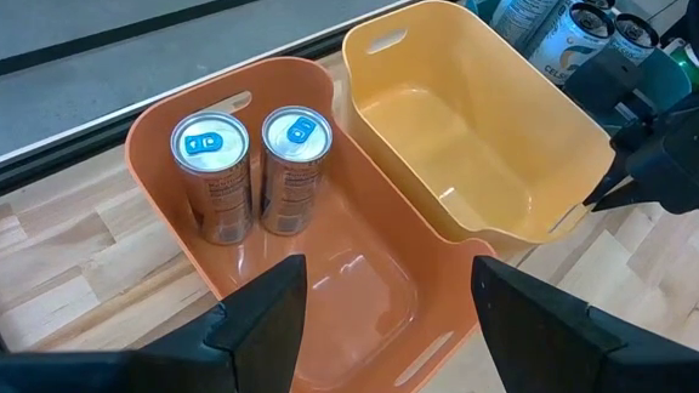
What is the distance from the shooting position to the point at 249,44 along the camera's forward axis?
5.410 feet

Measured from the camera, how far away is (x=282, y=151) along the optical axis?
28.4 centimetres

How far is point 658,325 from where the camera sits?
43.7 cm

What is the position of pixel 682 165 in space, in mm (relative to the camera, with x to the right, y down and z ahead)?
(196, -18, 226)

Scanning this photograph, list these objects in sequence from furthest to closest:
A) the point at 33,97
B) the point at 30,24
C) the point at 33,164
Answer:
the point at 30,24, the point at 33,97, the point at 33,164

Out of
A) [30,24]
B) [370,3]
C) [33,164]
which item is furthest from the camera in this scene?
[370,3]

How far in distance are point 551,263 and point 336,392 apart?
0.284 metres

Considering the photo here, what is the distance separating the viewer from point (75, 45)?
1.468 m

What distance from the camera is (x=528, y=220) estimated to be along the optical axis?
46.3 cm

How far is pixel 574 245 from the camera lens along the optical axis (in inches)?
18.34

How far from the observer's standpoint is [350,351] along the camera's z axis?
0.353m

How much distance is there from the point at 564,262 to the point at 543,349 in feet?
1.440

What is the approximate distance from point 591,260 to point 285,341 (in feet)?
1.597

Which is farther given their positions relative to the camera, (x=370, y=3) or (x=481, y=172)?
(x=370, y=3)

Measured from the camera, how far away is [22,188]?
1.199 feet

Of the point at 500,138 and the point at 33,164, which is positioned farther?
the point at 500,138

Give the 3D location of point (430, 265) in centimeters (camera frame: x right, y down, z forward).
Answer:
(7.5, 6.4, 36.4)

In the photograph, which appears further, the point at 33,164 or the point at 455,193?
the point at 455,193

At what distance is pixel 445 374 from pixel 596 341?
34.2 centimetres

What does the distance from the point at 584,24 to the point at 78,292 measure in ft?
1.814

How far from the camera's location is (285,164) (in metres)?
0.285

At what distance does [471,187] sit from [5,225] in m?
0.469

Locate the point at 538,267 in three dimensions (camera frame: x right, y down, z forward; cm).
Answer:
(21.5, 8.1, 44.1)
